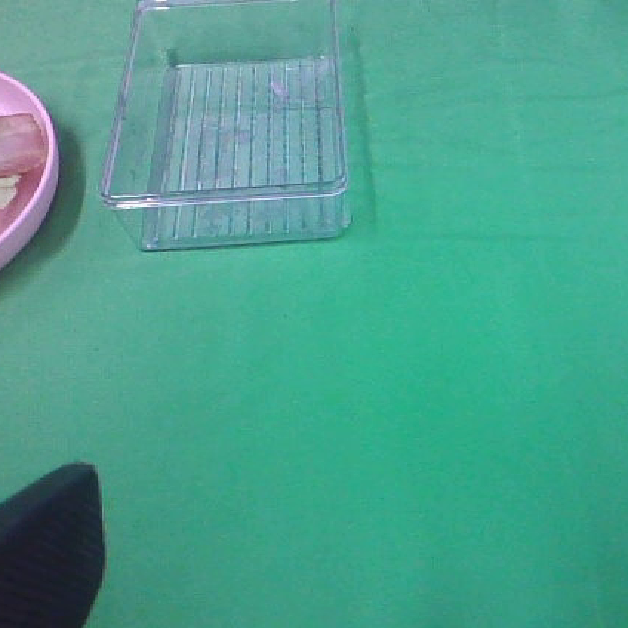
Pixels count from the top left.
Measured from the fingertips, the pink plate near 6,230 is 13.9 in away.
